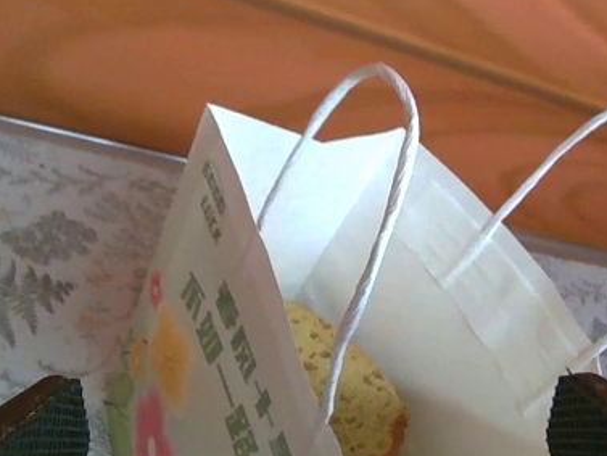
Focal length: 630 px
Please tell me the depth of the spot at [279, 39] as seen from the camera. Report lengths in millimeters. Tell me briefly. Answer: From the viewpoint of this photo, the spot at [279, 39] is 590 mm away.
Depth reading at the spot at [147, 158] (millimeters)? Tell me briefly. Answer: In camera coordinates, the spot at [147, 158] has a depth of 629 mm.
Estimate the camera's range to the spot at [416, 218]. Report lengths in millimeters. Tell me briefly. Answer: The spot at [416, 218] has a depth from the camera of 331 mm.
